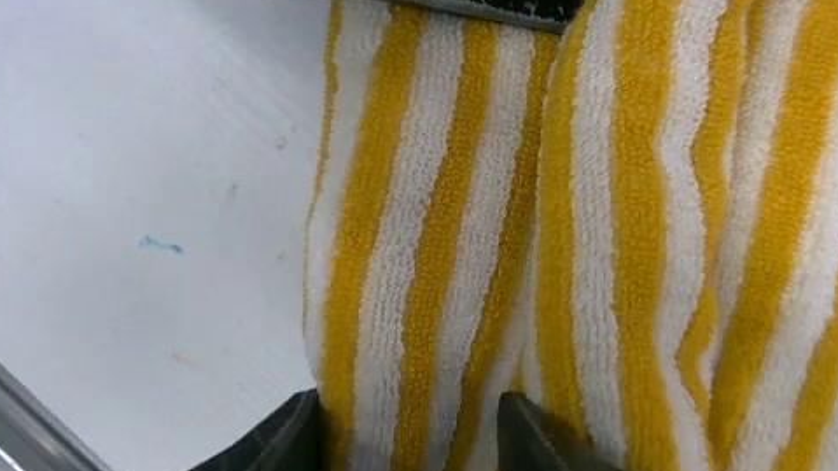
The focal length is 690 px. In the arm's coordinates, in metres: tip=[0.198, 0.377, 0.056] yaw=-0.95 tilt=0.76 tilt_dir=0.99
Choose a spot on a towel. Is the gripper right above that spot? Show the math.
Towel: at (670, 219)
Where the gripper would land: (408, 408)
Error right in the image ~ 0.050 m
Error up in the image ~ 0.041 m
Image right, in the arm's axes = (cos(yaw), sin(yaw)) = (cos(-0.95), sin(-0.95)) = (0.582, -0.813)
Image up, in the arm's axes = (-sin(yaw), cos(yaw)) = (0.813, 0.582)
Move = error right * image right + error up * image up = 0.050 * (0.582, -0.813) + 0.041 * (0.813, 0.582) = (0.062, -0.017) m
New position = tip + move = (0.198, 0.377) + (0.062, -0.017) = (0.260, 0.360) m
Distance to move = sqrt(0.062**2 + (-0.017)**2) = 0.064 m
Lined up (within 0.02 m)? 0.064 >= 0.02, so no
